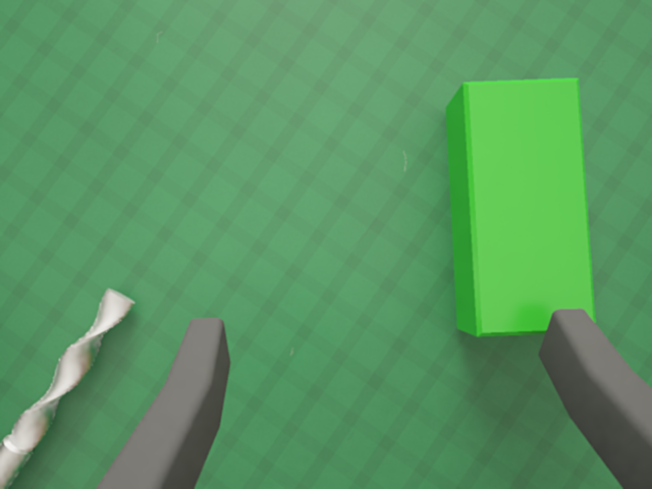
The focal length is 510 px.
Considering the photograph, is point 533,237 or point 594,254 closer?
point 533,237

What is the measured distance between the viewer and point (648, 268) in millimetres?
168

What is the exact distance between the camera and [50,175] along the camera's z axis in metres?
0.171

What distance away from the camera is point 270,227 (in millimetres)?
169

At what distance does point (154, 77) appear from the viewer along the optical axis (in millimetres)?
173

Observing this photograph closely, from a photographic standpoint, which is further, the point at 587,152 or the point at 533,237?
the point at 587,152

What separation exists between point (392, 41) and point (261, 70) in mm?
46

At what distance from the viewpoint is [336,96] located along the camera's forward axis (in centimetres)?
17.2

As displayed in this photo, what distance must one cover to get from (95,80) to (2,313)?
0.084 meters

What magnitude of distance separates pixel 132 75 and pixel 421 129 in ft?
0.328

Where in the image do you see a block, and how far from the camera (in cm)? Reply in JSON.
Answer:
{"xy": [518, 205], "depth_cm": 14.5}

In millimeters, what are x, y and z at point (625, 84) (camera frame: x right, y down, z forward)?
(102, -55, 172)

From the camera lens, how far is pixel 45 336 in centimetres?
16.7

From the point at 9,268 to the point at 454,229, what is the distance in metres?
0.148

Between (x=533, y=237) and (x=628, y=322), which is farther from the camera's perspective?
(x=628, y=322)

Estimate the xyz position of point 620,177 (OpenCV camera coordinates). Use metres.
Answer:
(0.099, -0.022, 0.170)

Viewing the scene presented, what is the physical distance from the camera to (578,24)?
0.174 meters

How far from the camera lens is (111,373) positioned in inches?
6.56
